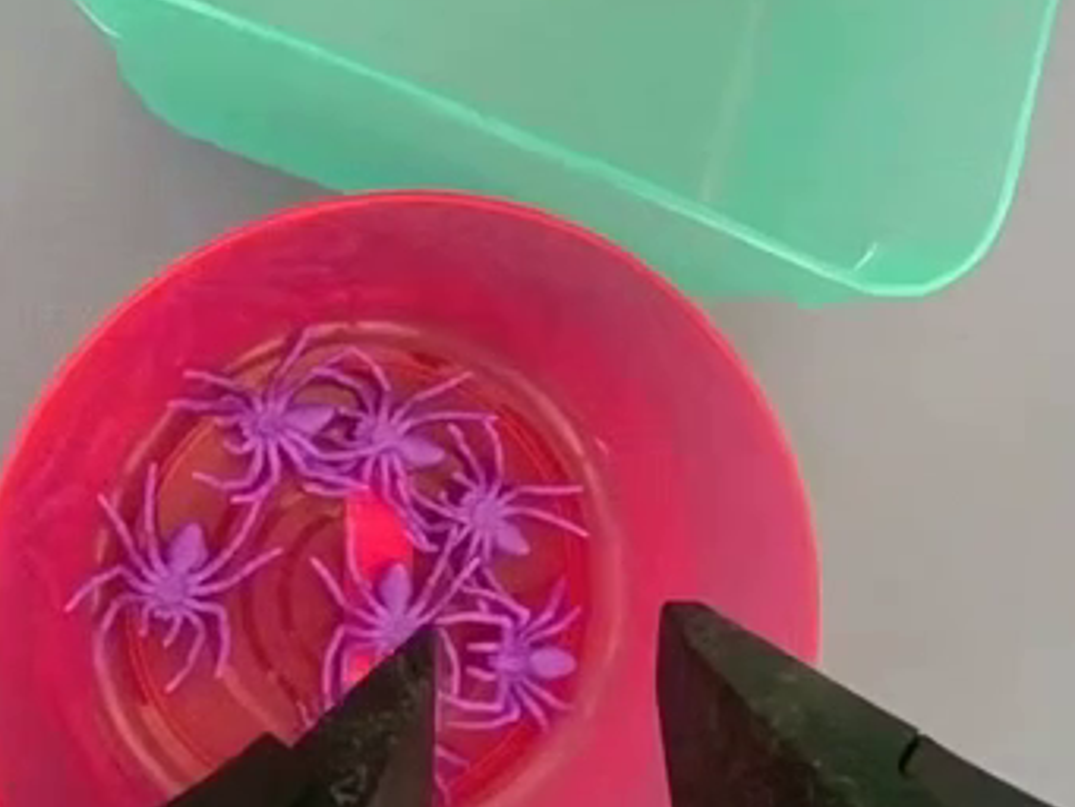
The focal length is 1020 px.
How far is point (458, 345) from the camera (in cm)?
16.8
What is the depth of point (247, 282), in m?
0.138
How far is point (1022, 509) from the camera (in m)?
0.228
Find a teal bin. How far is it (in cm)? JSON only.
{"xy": [695, 74], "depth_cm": 19.5}
